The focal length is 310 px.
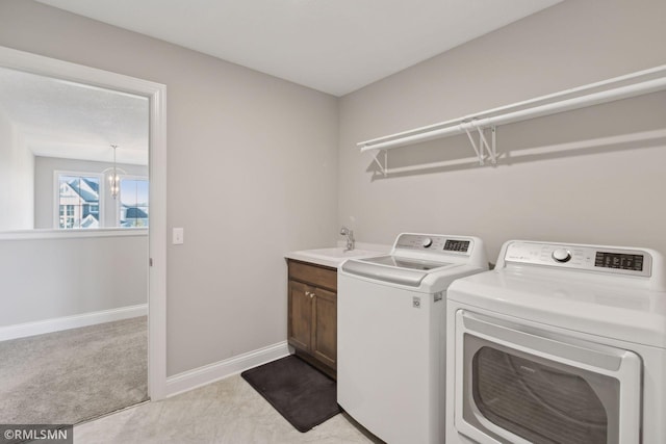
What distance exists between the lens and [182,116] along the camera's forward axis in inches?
84.8

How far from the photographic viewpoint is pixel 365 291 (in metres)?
1.71

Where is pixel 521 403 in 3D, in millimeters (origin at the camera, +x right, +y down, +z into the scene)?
(696, 671, 1125)

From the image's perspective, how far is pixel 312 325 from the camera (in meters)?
2.42

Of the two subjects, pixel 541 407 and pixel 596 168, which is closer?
pixel 541 407

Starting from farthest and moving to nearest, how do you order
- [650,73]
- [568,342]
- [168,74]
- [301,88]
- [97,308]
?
[97,308], [301,88], [168,74], [650,73], [568,342]

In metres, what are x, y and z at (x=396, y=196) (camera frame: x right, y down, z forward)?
(0.54, -0.22, 2.56)

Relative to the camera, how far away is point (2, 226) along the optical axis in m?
3.88

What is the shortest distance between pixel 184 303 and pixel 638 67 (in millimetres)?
2935

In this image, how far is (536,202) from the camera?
5.82 feet

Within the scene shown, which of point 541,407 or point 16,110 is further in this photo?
point 16,110

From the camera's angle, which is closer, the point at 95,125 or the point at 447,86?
the point at 447,86

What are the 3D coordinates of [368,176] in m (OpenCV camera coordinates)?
(0.33, -0.42, 2.79)

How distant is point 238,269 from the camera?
8.04 ft

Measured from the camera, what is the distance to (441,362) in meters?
1.46

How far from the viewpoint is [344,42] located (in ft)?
6.85

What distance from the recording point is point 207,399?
2.08 metres

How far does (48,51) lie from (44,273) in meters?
2.56

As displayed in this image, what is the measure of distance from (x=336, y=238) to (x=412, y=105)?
4.66 ft

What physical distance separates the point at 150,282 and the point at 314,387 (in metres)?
1.37

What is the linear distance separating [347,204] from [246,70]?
4.77 feet

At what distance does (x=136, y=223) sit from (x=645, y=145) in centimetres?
807

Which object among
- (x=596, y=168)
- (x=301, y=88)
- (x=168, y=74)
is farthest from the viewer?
(x=301, y=88)
